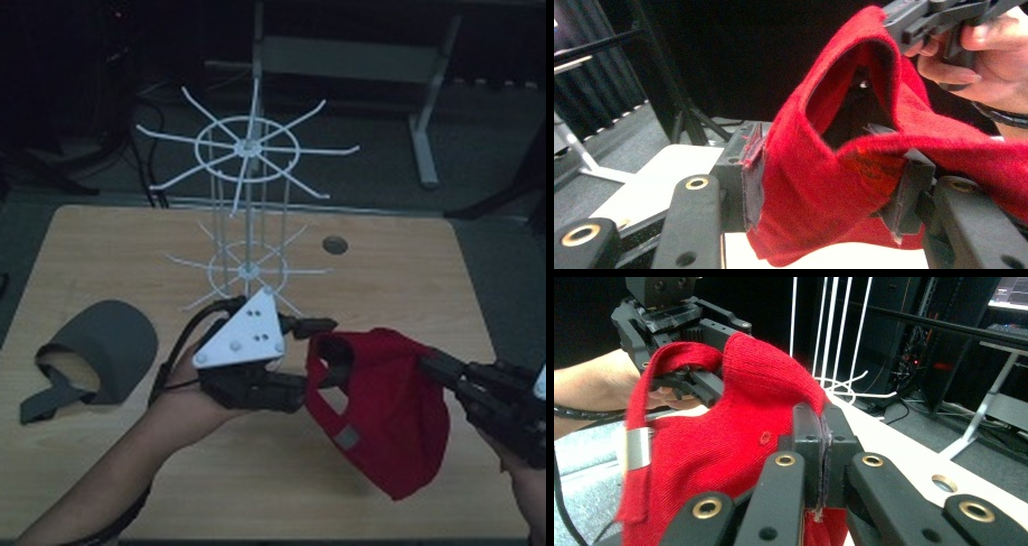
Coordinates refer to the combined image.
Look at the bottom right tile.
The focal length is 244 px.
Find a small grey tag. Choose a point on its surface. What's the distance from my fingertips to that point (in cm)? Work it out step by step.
Where the fingertips would meet: at (809, 425), depth: about 11.2 cm
Small grey tag: at (638, 448), depth: about 11.8 cm
Forward = object depth - fingertip depth = 11.8 - 11.2 = 0.6 cm
Right of the fingertips: about -8.3 cm
Down from the fingertips: about 1.1 cm
Total distance = sqrt(forward^2 + right^2 + down^2) = sqrt(0.6^2 + (-8.3)^2 + 1.1^2) = 8.4 cm
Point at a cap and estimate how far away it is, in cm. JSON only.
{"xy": [739, 434], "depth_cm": 11.6}
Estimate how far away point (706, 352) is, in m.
0.163
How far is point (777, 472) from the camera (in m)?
0.065
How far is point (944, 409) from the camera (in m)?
1.989
